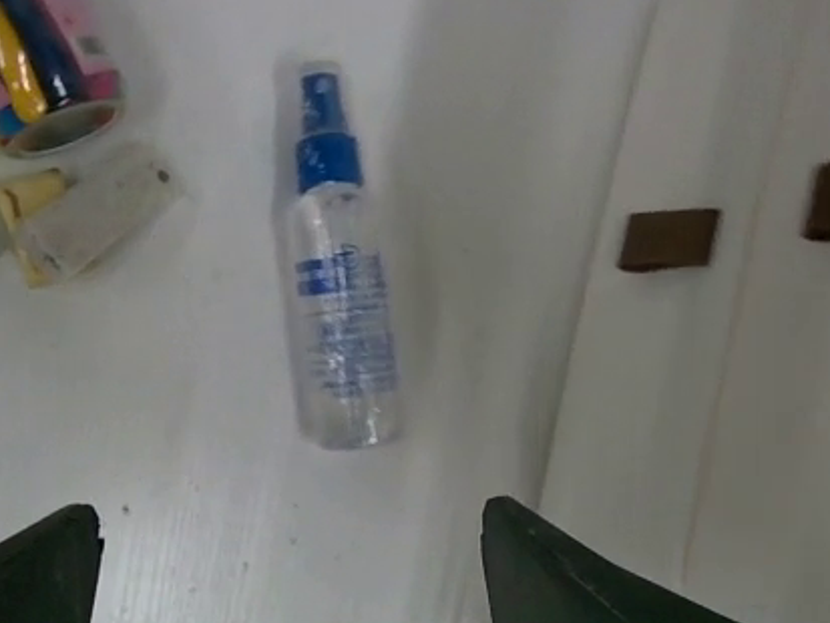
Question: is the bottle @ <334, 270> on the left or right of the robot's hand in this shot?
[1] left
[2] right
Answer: 2

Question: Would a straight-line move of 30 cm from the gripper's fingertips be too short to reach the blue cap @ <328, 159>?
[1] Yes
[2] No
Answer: 2

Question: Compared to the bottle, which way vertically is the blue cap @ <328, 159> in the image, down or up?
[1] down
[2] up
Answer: 2

